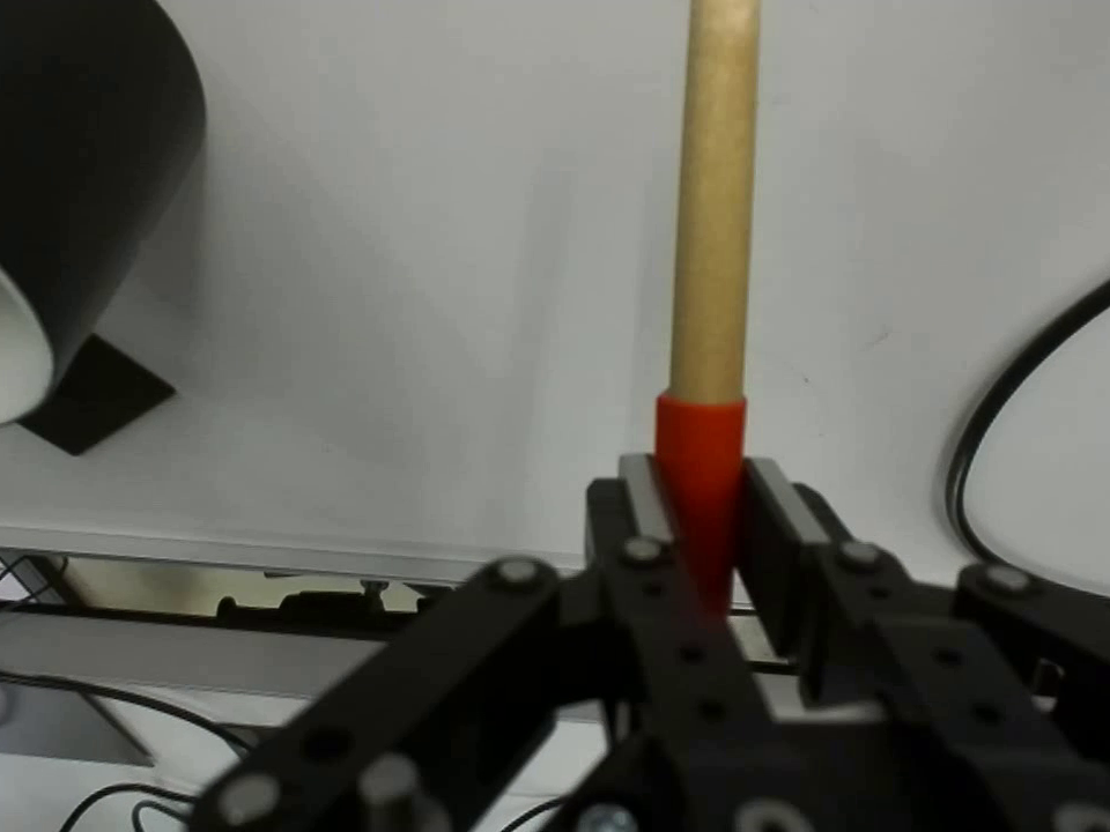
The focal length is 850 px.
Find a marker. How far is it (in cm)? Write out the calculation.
Location: (710, 305)
Edge pixels: (673, 303), (746, 308)
Span in pixels = sqrt((746 - 673)^2 + (308 - 303)^2) = 73 px
True span: about 1.3 cm
Depth = focal length * true span / span in pixels = 850 * 1.3 / 73 = 15.1 cm
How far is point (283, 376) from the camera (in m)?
0.34
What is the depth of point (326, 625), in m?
0.57
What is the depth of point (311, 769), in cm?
8.7
